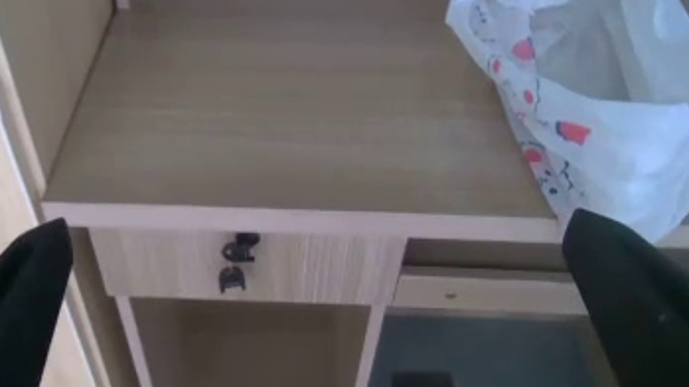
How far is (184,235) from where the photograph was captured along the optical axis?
1.755ft

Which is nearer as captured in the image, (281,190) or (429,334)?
(281,190)

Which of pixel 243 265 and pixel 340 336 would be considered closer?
pixel 243 265

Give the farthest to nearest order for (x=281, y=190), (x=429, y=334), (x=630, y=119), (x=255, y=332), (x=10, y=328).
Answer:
(x=429, y=334)
(x=255, y=332)
(x=281, y=190)
(x=630, y=119)
(x=10, y=328)

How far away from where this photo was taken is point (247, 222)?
0.515m

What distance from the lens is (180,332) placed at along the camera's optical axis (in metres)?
0.927

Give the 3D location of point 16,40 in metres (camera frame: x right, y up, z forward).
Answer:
(-0.230, 0.108, 0.443)

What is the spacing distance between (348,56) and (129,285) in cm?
31.5

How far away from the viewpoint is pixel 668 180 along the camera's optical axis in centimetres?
49.6

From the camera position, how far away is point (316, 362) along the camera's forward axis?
101.2 cm

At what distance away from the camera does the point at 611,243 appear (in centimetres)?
12.4

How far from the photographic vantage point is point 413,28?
727mm

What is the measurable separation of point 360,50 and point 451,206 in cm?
22.6

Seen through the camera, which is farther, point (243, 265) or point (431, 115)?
point (431, 115)

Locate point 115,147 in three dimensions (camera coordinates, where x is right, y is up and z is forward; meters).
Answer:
(-0.197, 0.040, 0.547)

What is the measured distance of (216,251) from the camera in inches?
21.62

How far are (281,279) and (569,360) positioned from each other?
77.2 cm

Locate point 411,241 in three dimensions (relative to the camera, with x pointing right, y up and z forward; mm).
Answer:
(59, -45, 604)

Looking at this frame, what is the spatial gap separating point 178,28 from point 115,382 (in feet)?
1.308

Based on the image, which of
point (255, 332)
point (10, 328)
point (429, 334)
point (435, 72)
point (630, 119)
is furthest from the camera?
point (429, 334)

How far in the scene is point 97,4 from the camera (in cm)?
64.5

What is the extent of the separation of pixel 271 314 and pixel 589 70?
0.617 metres
